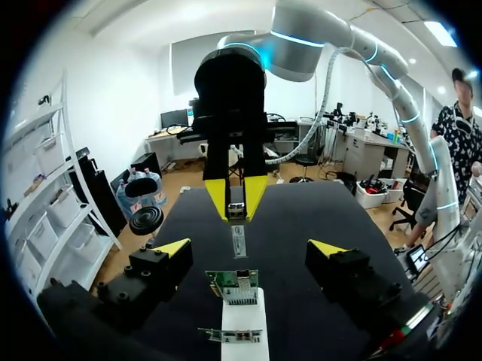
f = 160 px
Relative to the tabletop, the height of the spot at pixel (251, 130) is 0.29 meters.
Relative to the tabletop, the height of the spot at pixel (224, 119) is 0.31 meters.
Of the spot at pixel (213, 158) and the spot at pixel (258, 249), the spot at pixel (213, 158) is higher.
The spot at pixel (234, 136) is 0.29 meters above the tabletop.
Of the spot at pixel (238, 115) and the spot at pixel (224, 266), the spot at pixel (224, 266) is lower.
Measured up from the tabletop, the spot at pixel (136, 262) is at 0.26 meters.
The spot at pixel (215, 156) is 0.27 meters above the tabletop.
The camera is 0.33 meters above the tabletop.
